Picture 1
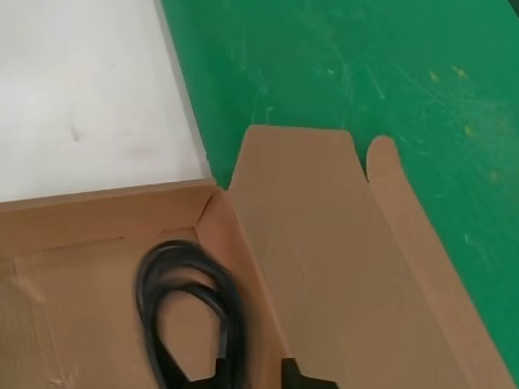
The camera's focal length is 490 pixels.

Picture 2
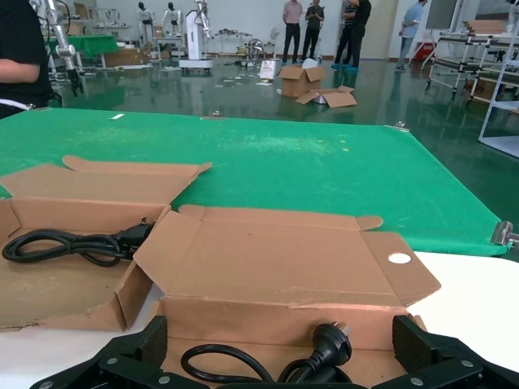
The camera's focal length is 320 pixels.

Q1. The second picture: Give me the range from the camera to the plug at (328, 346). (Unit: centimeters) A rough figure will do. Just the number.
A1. 28

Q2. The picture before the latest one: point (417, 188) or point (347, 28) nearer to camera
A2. point (417, 188)

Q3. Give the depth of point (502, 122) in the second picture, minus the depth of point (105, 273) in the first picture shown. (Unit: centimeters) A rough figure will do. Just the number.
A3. 297

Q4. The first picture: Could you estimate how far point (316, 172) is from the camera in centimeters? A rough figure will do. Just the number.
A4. 40

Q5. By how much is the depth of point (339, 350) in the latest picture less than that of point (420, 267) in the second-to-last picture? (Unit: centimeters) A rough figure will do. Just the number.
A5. 16

